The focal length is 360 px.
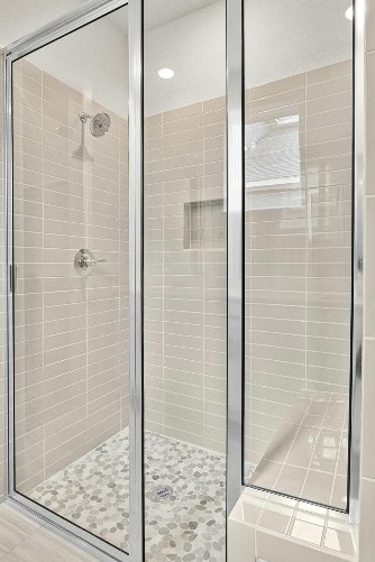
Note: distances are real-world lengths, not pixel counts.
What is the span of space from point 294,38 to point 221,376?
1327mm

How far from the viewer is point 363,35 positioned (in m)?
0.82

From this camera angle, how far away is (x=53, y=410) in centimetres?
176

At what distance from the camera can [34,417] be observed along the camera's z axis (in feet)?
5.65

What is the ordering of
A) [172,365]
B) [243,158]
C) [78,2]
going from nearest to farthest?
1. [243,158]
2. [172,365]
3. [78,2]

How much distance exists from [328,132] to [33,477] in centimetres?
188

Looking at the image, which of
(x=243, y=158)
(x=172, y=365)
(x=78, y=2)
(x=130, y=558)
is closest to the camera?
(x=243, y=158)

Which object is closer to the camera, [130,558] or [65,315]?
[130,558]

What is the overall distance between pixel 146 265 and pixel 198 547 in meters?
1.03

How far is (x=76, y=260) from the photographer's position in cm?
172

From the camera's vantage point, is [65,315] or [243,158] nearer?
[243,158]

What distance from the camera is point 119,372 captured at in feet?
4.88

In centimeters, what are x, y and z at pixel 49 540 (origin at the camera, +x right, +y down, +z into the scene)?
(-54, 101, 143)

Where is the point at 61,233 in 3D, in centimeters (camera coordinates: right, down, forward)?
(-61, -23, 172)

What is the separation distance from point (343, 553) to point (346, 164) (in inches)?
35.3

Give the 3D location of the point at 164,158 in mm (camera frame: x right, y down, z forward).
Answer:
(-95, -499, 1446)

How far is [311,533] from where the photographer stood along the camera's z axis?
85 centimetres

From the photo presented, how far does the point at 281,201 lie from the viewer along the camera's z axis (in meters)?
1.25

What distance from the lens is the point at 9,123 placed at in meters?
1.63

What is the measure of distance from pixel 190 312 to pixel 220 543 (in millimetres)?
858

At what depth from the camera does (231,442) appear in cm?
109

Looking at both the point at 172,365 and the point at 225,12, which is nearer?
the point at 225,12

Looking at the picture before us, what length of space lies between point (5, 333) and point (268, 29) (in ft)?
5.40
